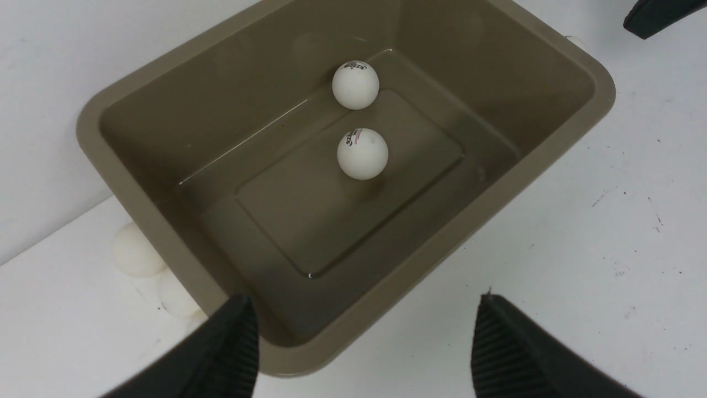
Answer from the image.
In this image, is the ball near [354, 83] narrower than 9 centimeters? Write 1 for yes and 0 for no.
1
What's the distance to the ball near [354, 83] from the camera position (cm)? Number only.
39.8
